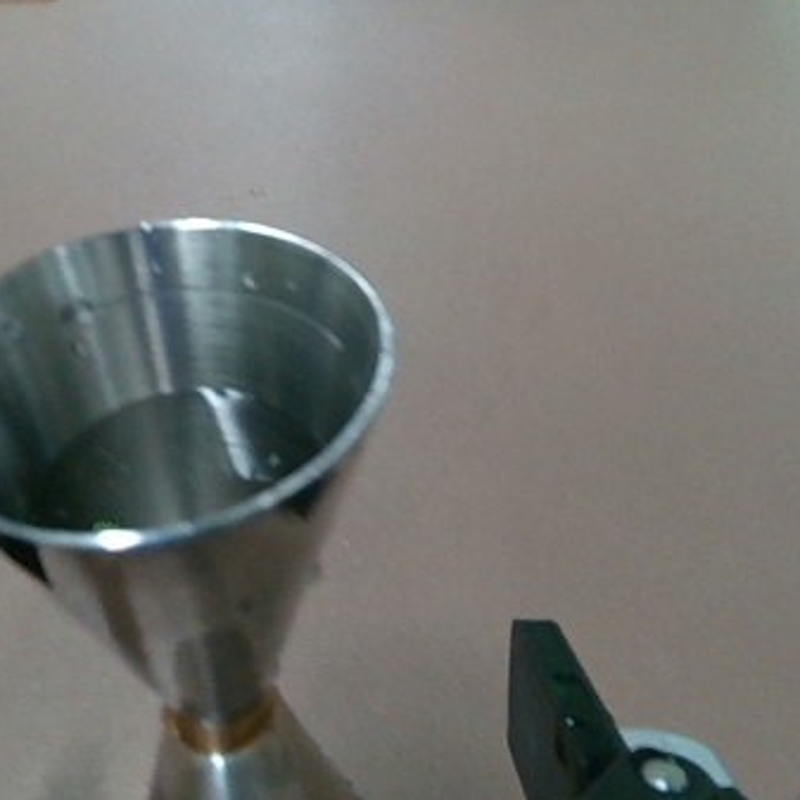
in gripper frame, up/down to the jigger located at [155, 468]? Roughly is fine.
Roughly 4 centimetres up.
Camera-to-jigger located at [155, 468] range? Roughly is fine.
Roughly 11 centimetres from the viewpoint.
